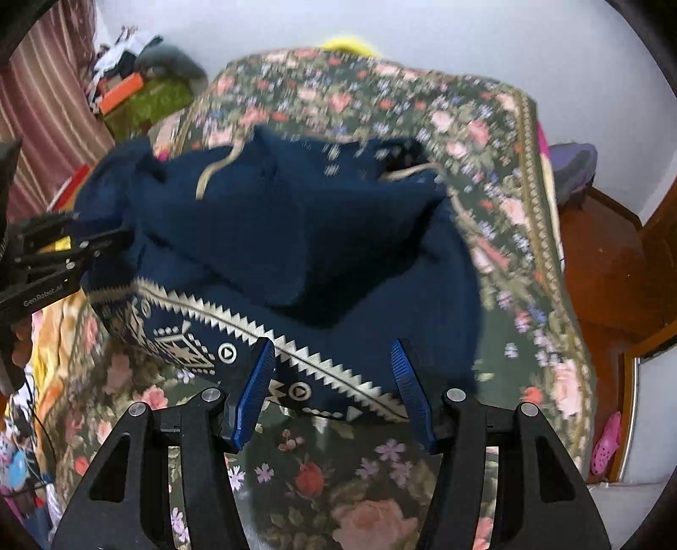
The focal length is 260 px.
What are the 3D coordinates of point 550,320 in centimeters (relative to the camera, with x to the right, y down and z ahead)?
(19.9, 3.6, 17.2)

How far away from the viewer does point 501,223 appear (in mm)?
291

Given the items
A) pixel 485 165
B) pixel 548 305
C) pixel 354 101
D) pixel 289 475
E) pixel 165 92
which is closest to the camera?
pixel 289 475

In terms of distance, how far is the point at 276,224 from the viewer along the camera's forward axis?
136mm

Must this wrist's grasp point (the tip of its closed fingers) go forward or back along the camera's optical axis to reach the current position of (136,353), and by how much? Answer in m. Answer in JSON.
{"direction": "forward", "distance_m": 0.069}

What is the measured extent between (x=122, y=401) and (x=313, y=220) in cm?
23.2

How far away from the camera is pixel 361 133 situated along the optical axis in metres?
0.37

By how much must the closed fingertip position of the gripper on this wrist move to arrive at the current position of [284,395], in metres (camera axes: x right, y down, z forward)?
(-0.026, 0.026, 0.002)

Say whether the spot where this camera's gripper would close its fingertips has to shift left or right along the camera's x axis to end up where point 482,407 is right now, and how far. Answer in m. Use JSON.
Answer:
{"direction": "right", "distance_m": 0.046}

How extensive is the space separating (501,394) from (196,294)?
196mm

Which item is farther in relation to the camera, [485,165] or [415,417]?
[485,165]

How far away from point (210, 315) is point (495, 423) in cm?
14.6

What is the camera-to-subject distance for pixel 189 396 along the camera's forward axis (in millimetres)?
172

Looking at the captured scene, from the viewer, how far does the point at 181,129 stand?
40.1cm

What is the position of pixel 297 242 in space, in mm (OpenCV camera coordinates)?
(-17, -19, 133)

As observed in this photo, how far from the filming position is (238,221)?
0.14 metres

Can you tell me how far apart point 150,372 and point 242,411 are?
188mm

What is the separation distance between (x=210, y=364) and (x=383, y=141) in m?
0.23

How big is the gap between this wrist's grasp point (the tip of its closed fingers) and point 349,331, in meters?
0.01

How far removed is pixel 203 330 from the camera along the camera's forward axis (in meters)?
0.14

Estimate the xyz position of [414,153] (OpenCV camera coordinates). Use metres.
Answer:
(0.084, -0.126, 0.229)

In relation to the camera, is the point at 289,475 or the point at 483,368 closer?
the point at 289,475

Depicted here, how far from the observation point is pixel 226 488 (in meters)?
0.04

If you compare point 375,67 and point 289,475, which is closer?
point 289,475

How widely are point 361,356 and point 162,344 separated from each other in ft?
0.42

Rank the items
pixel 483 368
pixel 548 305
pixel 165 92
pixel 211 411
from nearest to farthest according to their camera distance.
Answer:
pixel 211 411, pixel 483 368, pixel 548 305, pixel 165 92

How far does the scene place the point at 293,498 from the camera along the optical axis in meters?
0.10
